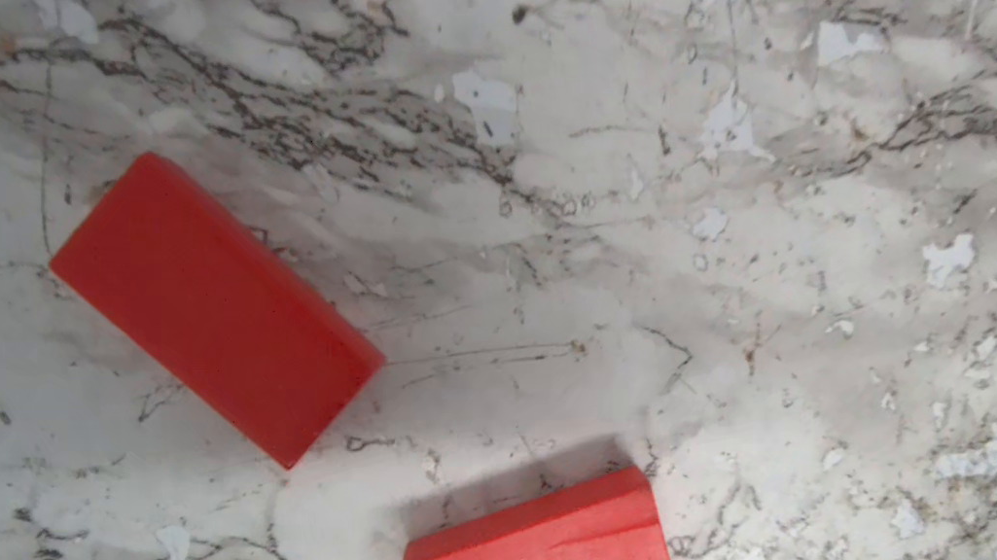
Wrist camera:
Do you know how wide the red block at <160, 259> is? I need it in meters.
0.031 meters

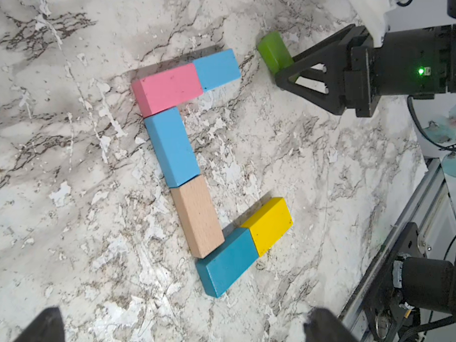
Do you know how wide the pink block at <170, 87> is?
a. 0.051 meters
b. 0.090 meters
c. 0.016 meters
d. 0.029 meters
d. 0.029 meters

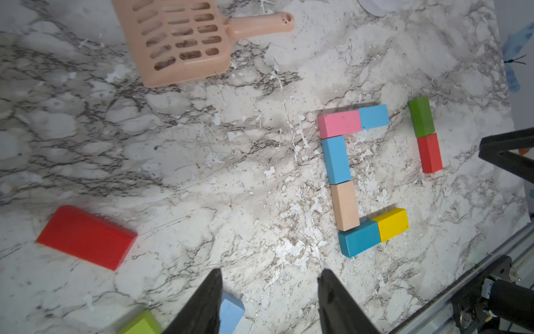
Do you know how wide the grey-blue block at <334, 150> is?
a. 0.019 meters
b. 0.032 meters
b. 0.032 meters

